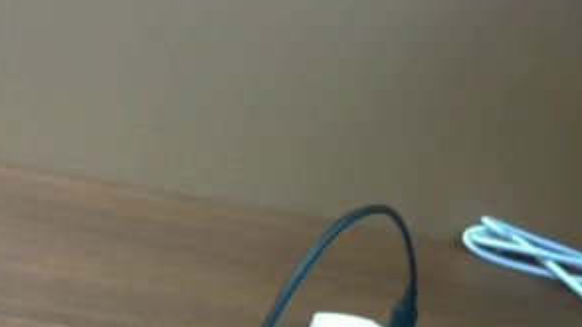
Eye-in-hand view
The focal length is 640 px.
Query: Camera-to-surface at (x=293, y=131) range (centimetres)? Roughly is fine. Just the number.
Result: 61
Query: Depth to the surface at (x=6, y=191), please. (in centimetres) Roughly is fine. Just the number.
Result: 53
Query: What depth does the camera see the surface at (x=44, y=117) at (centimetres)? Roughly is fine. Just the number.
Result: 58
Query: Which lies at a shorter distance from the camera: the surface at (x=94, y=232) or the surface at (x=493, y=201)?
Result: surface at (x=94, y=232)
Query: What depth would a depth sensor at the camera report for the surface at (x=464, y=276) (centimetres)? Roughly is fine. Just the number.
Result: 59
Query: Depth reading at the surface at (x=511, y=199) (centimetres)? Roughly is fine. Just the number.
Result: 66
